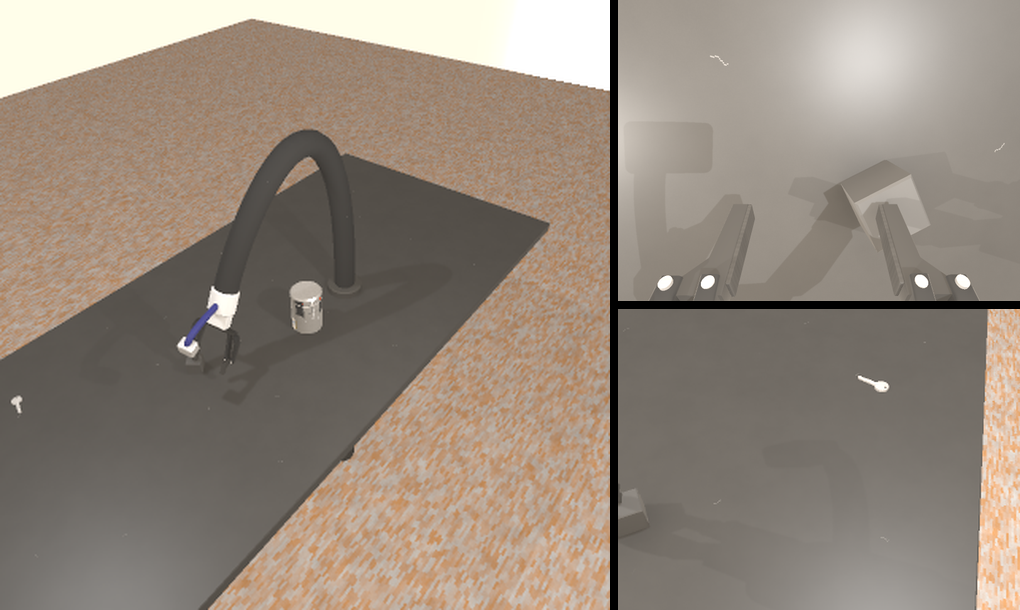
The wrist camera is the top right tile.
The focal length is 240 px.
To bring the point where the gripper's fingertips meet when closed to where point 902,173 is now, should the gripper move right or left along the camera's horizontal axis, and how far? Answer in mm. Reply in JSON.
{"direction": "right", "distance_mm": 47}

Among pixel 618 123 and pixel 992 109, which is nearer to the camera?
pixel 618 123

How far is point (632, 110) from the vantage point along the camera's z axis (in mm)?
129

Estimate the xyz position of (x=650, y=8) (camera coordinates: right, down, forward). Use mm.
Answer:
(-85, -71, 121)

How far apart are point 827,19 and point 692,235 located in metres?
0.150

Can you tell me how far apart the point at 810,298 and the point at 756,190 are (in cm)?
8.9

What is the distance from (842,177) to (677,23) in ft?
0.409

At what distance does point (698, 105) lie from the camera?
0.133 m

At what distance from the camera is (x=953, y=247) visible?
0.586ft

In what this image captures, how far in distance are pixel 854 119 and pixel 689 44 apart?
0.326 ft

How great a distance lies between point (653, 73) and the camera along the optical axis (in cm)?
12.7

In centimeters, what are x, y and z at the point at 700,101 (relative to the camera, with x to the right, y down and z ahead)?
(-6.5, -2.7, 13.3)

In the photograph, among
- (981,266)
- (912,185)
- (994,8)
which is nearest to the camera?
(912,185)

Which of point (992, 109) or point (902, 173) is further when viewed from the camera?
point (992, 109)

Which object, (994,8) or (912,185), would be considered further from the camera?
(994,8)

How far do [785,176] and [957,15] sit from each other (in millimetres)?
143

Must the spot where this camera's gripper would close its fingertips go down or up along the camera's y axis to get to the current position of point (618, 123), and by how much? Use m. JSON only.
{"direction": "up", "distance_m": 0.045}

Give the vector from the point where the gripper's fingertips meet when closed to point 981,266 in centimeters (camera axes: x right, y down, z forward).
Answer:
(12.8, 6.0, 6.5)

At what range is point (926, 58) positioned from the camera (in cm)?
14.6

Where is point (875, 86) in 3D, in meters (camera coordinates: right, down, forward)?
(0.034, -0.039, 0.145)

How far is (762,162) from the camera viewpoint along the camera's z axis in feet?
0.475

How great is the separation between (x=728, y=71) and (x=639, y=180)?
80mm

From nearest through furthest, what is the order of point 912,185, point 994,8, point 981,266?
point 912,185 → point 994,8 → point 981,266

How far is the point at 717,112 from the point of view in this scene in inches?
5.32

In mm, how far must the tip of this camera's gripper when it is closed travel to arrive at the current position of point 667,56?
112

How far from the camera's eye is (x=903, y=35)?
0.465 ft

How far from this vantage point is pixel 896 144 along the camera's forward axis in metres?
0.155
